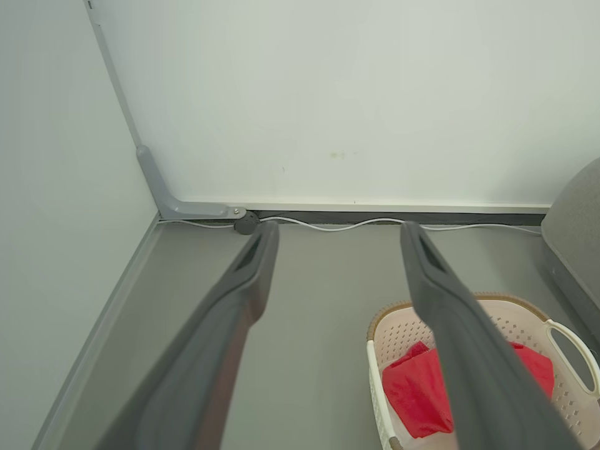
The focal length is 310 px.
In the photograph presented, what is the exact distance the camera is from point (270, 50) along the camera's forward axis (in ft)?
1.675

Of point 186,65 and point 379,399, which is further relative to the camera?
point 186,65

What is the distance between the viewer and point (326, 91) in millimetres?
551

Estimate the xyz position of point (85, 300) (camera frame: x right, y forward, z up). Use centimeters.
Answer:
(-31.2, 46.7, -11.1)

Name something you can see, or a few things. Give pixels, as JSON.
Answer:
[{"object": "basket", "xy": [579, 359]}]

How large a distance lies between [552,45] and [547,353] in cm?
52.0

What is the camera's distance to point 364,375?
1.586 ft

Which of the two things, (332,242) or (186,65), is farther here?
(332,242)

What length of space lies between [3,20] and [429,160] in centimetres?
68.6

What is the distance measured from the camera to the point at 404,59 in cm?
50.8

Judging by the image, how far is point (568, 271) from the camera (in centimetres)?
50.3

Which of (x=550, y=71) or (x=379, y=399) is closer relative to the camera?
(x=379, y=399)

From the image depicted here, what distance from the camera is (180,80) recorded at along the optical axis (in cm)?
54.4

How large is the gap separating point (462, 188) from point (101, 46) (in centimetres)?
75.1

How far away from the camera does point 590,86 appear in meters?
0.515

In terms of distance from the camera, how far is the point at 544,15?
0.448 m

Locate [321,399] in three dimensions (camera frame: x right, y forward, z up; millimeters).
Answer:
(33, 462, -264)

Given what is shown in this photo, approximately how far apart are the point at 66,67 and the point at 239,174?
33.0 cm
